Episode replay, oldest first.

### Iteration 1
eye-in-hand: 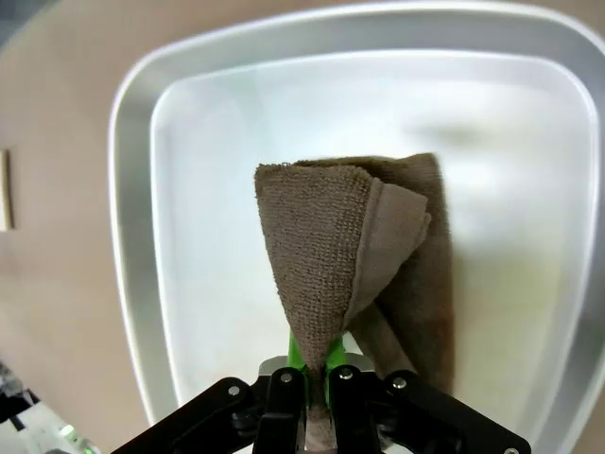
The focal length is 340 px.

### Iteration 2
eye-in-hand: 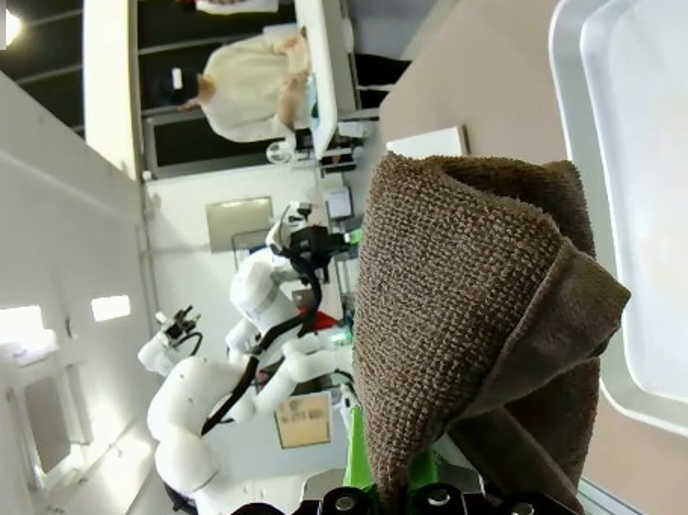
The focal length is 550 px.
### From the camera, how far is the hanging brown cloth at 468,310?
Approx. 4.3 inches

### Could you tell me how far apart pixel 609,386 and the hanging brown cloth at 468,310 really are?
Approx. 15.4 inches

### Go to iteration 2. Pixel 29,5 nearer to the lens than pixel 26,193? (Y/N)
N

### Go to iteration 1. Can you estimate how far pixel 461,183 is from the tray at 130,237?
Approx. 7.9 inches

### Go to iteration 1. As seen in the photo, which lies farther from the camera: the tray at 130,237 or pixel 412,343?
The tray at 130,237

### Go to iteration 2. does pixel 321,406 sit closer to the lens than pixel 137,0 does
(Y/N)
Y

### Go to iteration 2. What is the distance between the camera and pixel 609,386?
Approx. 16.8 inches

